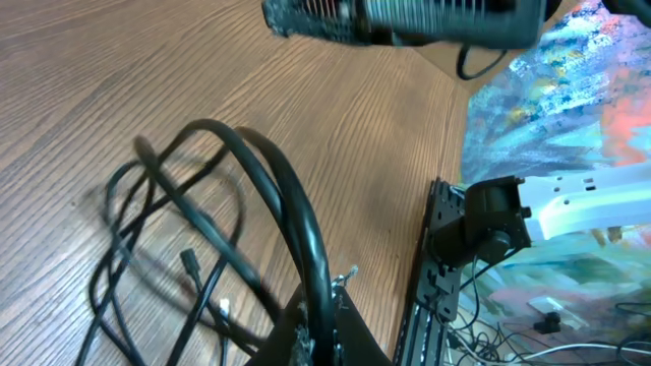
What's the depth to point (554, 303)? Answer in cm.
134.9 cm

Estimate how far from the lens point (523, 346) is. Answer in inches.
56.9 in

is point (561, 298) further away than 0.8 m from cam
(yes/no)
yes

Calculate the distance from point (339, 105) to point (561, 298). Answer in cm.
131.4 cm

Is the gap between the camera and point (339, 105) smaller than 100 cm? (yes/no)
yes

